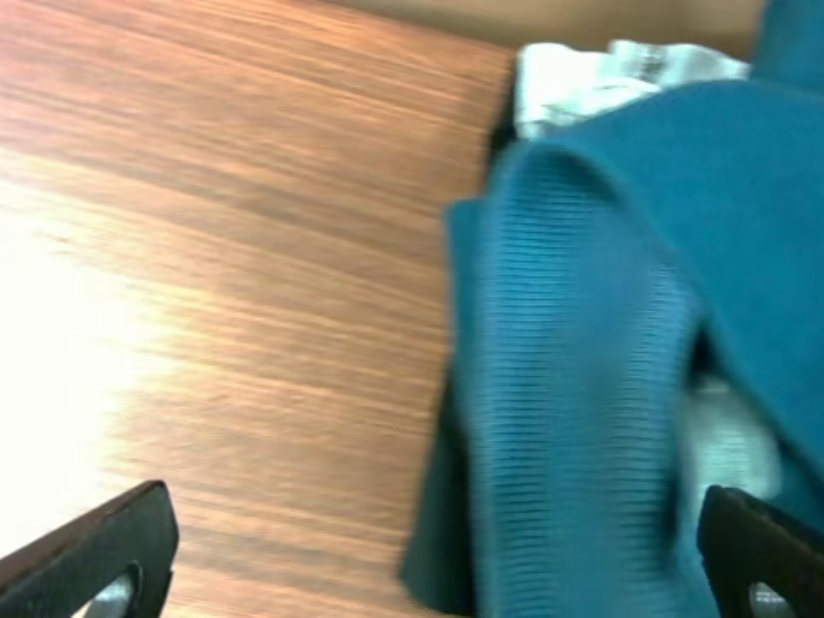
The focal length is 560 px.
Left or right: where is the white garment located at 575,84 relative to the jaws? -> right
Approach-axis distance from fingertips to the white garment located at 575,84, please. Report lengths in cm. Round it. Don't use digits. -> fifteen centimetres
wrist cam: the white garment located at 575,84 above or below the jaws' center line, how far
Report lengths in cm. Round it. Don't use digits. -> six centimetres up
